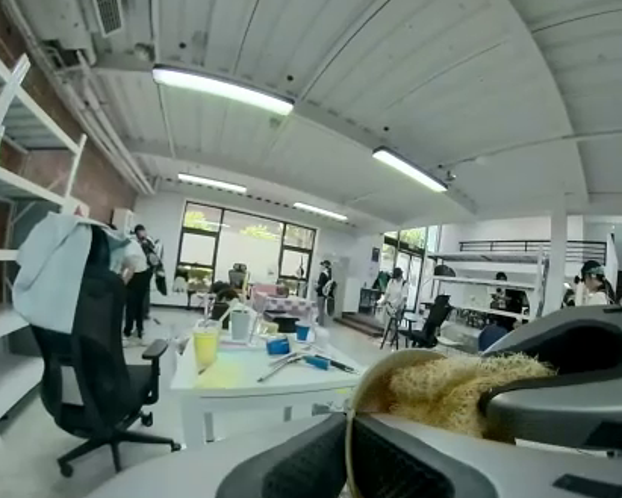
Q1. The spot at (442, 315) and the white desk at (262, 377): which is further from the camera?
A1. The spot at (442, 315).

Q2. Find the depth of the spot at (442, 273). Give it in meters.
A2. Roughly 3.592 m.

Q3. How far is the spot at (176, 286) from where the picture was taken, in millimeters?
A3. Roughly 4839 mm.

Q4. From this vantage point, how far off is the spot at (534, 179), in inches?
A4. Roughly 88.1 in.

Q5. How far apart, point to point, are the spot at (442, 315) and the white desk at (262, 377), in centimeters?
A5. Roughly 309.8 cm.

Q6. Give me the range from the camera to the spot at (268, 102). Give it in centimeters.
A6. Roughly 191.6 cm.

